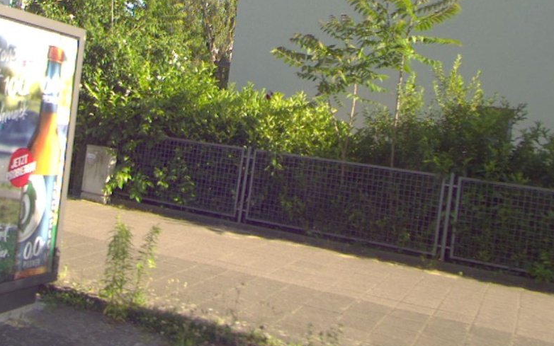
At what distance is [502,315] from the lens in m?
6.59

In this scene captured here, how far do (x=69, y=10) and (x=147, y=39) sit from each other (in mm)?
1709

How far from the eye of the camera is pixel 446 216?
8.62m

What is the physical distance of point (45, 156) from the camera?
478cm

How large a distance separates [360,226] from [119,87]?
13.0ft

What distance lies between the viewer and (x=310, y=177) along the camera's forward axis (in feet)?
30.6

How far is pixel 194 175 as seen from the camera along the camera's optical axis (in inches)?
384

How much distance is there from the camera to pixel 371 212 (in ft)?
29.4

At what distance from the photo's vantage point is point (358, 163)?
9.42m

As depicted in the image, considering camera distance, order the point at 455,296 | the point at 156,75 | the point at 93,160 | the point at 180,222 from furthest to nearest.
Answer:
the point at 156,75 > the point at 93,160 > the point at 180,222 > the point at 455,296

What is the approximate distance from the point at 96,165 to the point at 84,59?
505 cm

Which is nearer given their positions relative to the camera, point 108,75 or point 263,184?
point 263,184

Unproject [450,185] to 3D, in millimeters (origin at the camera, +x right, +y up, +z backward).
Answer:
(1936, -117, -8659)

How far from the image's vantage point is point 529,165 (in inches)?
337

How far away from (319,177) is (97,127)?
3364 millimetres

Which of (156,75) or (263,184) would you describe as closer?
(263,184)

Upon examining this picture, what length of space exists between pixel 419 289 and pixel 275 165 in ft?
9.06

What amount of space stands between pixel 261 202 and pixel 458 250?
240cm

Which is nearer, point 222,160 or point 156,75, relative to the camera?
point 222,160

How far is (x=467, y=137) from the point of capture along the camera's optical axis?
29.2 ft

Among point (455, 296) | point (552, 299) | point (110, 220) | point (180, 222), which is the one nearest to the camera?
point (455, 296)

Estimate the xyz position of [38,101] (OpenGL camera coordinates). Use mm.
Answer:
(-1641, 474, -4619)

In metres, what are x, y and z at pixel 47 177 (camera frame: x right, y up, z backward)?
(-1.65, -0.04, -4.85)
